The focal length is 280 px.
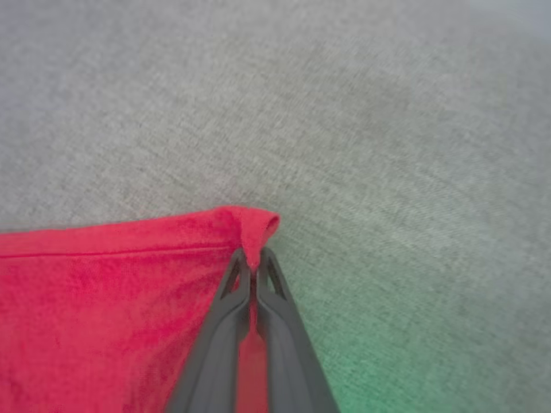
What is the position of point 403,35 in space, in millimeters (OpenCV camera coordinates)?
(60, -81, 138)

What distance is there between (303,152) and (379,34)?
0.240 feet

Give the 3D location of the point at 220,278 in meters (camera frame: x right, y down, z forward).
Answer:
(-0.020, 0.026, 0.101)

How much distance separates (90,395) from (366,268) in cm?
10.6

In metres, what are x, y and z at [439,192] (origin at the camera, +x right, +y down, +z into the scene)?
(0.063, -0.005, 0.116)

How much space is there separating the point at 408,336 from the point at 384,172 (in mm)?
60

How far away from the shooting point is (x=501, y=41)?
0.465 feet

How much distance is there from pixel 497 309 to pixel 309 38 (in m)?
0.133

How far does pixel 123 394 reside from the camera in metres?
0.092

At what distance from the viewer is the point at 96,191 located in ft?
0.354

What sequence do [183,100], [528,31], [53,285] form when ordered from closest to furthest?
[53,285]
[183,100]
[528,31]

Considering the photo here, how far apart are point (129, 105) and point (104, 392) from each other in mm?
111

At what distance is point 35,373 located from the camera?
3.57 inches

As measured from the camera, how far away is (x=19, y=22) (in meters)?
0.128

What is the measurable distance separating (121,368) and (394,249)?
0.106m

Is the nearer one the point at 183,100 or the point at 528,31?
the point at 183,100

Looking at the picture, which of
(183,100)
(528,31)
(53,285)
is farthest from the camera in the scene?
(528,31)

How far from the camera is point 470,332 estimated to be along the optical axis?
0.104 metres

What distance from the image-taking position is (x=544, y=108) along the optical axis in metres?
0.133

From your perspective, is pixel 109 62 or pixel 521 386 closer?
pixel 521 386

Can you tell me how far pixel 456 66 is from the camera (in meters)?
0.135

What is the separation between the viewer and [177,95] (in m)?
0.120
